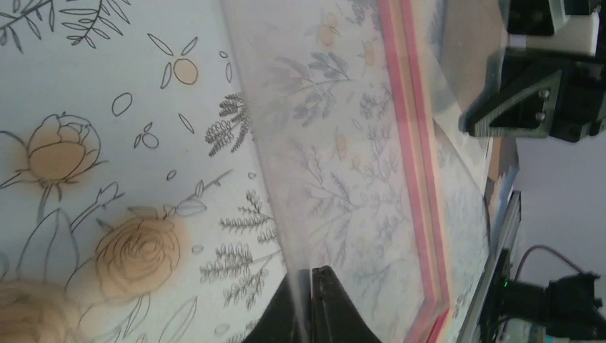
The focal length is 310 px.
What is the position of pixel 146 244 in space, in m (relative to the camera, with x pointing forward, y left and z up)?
(0.103, 0.053, -0.025)

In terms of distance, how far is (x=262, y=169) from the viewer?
14.0 cm

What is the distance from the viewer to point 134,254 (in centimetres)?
10.0

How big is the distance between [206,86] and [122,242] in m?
0.062

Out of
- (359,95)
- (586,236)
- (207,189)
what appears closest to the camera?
(207,189)

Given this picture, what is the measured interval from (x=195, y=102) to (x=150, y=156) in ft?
0.085

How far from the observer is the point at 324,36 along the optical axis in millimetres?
169

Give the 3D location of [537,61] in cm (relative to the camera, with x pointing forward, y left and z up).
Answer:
(24.9, -19.0, 8.9)

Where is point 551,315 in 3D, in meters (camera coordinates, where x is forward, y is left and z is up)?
(0.463, -0.374, -0.219)

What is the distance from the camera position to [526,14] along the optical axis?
24.5 cm

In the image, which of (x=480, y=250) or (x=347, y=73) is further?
(x=480, y=250)

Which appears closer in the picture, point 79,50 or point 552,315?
point 79,50

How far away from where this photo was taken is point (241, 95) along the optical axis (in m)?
0.129

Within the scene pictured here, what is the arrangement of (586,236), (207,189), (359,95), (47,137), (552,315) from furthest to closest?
(586,236)
(552,315)
(359,95)
(207,189)
(47,137)

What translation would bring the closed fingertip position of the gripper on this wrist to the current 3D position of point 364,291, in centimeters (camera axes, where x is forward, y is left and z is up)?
(11.6, -4.0, -4.8)

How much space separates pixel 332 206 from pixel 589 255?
859 mm

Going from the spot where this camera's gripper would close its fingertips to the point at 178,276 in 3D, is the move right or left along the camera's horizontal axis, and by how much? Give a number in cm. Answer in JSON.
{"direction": "left", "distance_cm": 4.7}

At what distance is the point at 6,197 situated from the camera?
0.077m

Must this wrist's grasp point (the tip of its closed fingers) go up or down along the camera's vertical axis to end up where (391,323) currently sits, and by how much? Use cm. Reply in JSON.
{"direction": "down", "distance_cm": 8.7}

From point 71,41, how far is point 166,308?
8.9 centimetres

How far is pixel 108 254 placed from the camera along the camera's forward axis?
0.309ft

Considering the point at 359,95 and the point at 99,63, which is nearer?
the point at 99,63

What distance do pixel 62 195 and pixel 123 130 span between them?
0.98 inches

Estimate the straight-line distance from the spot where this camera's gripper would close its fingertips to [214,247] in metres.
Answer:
0.046

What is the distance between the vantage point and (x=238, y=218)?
13.0 cm

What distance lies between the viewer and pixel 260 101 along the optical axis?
137 millimetres

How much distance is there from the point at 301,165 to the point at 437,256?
0.189m
